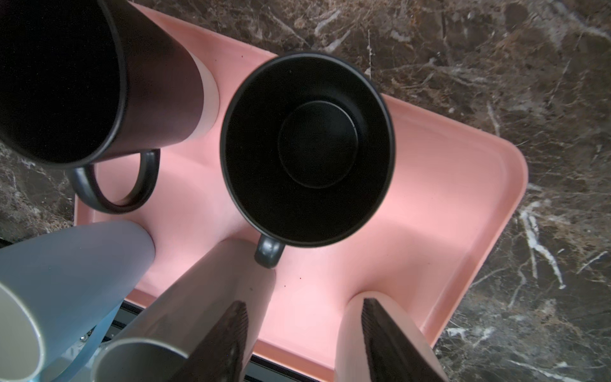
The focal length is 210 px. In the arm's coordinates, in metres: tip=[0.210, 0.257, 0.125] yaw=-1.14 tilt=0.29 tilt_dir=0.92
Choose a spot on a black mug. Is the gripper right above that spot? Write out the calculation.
Black mug: at (308, 134)
Spot straight below the gripper: (319, 219)
Offset right in the image ≈ -0.009 m
Offset up in the image ≈ 0.074 m
Image right, in the arm's axes = (cos(yaw), sin(yaw)) = (cos(-1.14), sin(-1.14)) = (0.418, -0.909)
Image up, in the arm's axes = (-sin(yaw), cos(yaw)) = (0.909, 0.418)
Move = offset right · image right + offset up · image up = -0.009 · (0.418, -0.909) + 0.074 · (0.909, 0.418) = (0.064, 0.039) m
Target = tip + move = (0.210, 0.257) + (0.064, 0.039) = (0.274, 0.296) m
Length of the move = √(0.064² + 0.039²) = 0.075 m
Lined up (within 0.02 m)? 0.075 ≥ 0.02, so no
